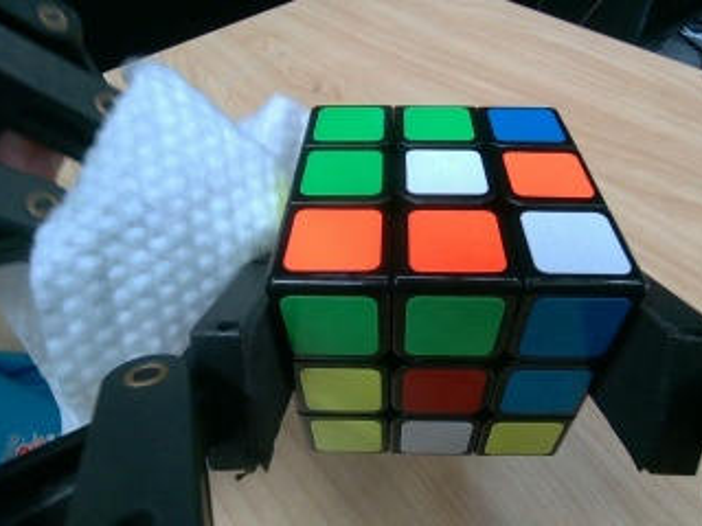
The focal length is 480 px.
Which way would a fan aimed from the puzzle cube at pixel (457, 279) at the white wipe push the air, left or right as seen by the camera?
1: right 2: left
-> 2: left
The white wipe would fall on which page of a book spread, right or left, if the image is printed as-is?
1: left 2: right
-> 1: left
